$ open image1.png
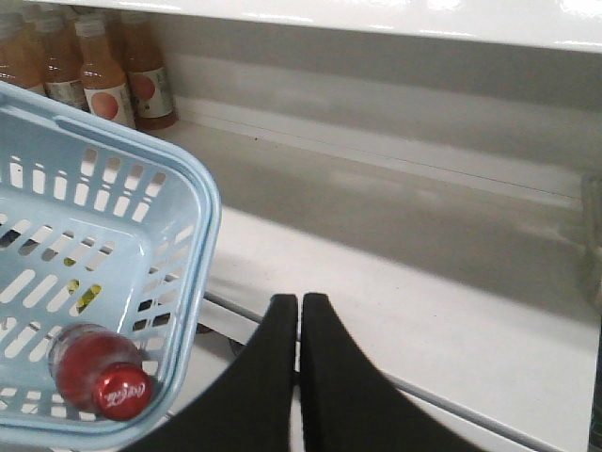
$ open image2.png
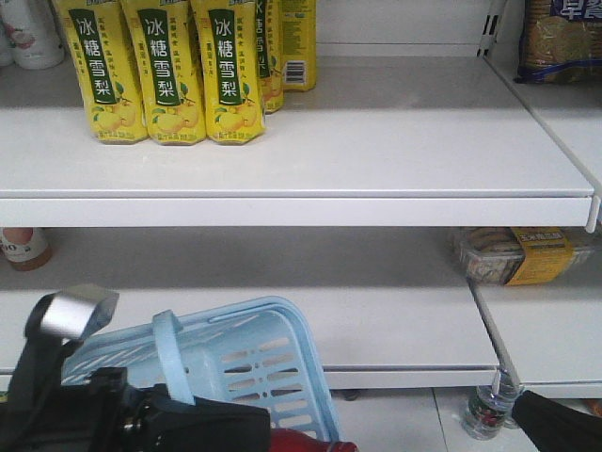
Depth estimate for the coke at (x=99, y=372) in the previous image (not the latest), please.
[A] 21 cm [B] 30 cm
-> [B] 30 cm
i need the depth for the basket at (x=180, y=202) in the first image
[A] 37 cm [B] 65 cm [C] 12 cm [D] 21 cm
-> [A] 37 cm
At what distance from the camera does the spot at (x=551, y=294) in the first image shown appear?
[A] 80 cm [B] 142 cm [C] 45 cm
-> [C] 45 cm
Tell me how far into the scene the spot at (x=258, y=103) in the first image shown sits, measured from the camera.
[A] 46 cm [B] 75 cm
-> [B] 75 cm
